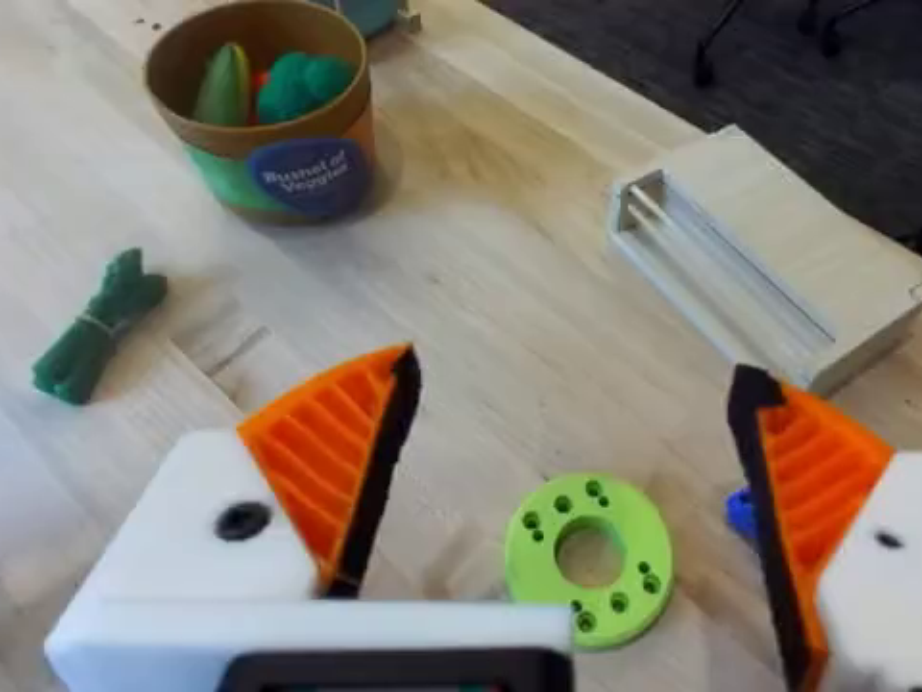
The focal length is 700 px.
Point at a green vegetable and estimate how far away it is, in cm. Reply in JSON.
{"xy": [100, 327], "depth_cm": 42.3}
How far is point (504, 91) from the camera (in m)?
0.597
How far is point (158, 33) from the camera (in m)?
0.620
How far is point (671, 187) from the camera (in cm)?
47.4
